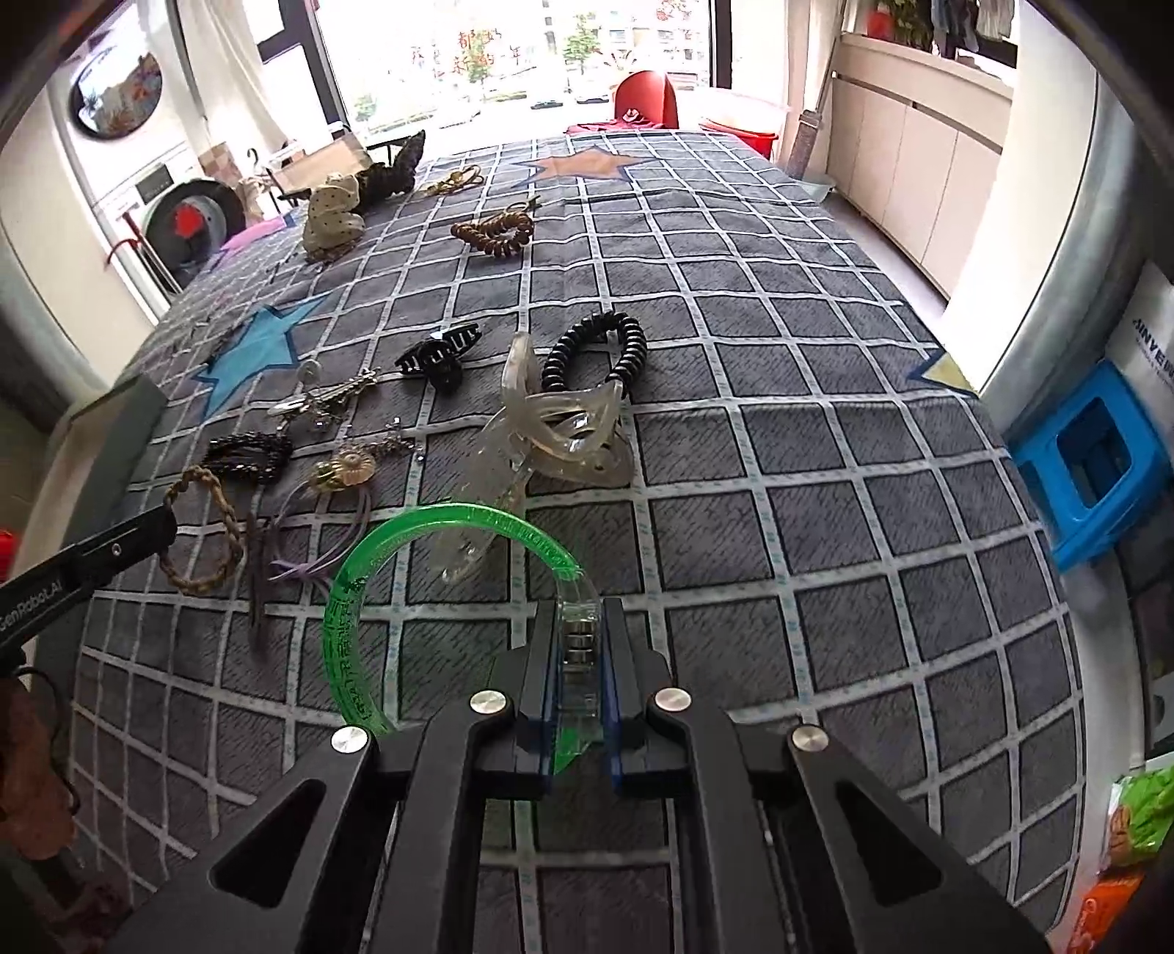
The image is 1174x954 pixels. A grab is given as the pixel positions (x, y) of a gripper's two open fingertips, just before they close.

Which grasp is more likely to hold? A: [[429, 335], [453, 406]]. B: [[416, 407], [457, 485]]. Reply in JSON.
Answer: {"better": "A", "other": "misses"}

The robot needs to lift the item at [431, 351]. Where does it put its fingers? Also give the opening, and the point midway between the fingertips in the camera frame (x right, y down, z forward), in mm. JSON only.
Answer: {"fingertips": [[437, 334], [456, 401]], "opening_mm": 54, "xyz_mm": [-60, -64, 199]}

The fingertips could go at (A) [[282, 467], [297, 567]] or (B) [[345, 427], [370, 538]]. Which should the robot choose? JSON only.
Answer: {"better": "B", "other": "misses"}

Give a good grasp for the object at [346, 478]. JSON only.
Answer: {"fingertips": [[339, 447], [346, 523]]}

